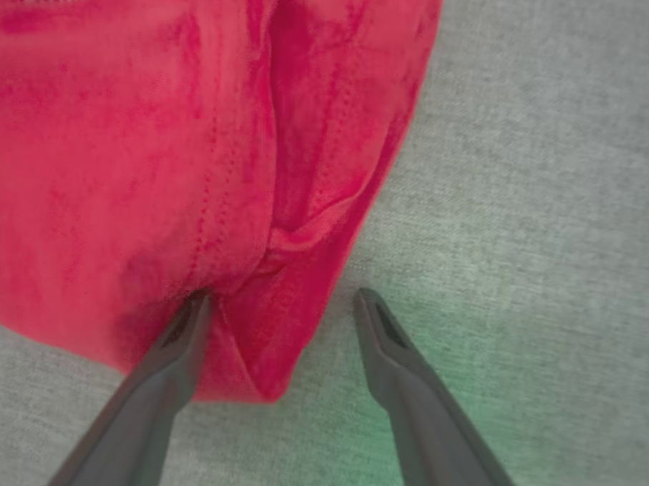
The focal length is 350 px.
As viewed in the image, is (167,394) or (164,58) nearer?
(167,394)

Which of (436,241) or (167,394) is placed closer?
(167,394)

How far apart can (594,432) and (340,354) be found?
0.076m

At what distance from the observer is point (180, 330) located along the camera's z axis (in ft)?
0.278

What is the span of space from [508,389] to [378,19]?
0.110 m

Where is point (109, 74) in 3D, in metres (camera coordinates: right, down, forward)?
(-0.062, -0.049, 0.094)

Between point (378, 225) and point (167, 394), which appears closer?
point (167, 394)

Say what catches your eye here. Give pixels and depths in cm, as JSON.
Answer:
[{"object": "garment", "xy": [31, 161], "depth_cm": 9.4}]

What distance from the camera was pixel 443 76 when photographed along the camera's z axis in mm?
109

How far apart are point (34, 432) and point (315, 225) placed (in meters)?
0.110

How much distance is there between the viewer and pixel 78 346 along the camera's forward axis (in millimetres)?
96

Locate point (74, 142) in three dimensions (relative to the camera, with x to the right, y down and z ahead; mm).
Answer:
(-74, -30, 95)

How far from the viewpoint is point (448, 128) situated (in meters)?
0.108

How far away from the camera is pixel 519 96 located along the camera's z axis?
0.111 metres

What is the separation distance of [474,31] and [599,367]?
0.343 feet

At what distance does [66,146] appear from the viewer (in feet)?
0.310

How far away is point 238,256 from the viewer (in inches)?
3.69

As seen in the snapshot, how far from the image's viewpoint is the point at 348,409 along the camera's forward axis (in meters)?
0.105
